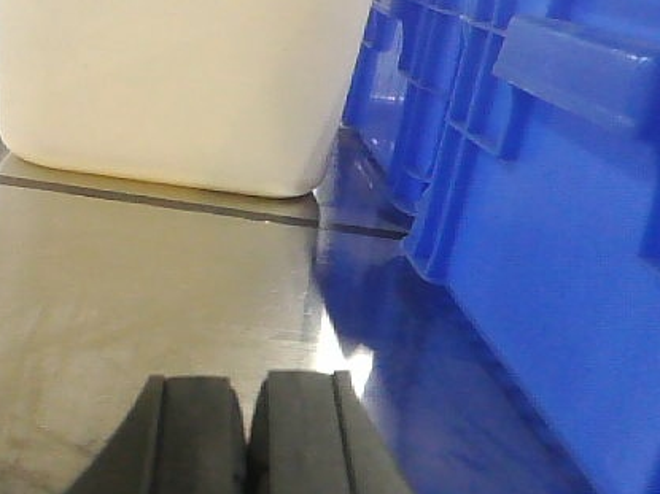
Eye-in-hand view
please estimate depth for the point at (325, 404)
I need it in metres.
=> 0.101 m
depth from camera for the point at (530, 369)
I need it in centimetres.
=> 32.8 cm
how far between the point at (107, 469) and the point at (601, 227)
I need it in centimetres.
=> 23.0 cm
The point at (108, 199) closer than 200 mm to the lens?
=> nope
